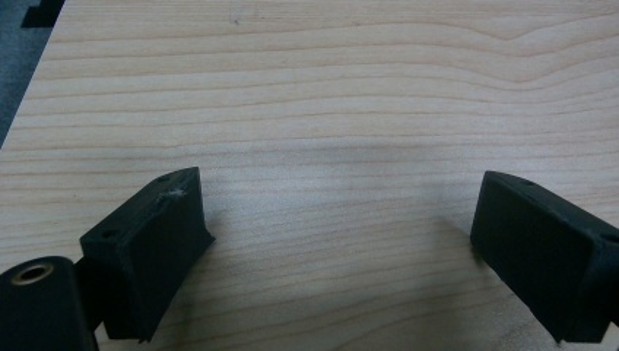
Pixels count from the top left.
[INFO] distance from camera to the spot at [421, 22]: 5.7 inches
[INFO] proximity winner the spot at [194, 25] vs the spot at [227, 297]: The spot at [227, 297]
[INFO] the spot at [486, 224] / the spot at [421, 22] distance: 4.1 inches
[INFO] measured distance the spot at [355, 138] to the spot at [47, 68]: 5.2 inches
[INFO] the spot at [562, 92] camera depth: 5.0 inches
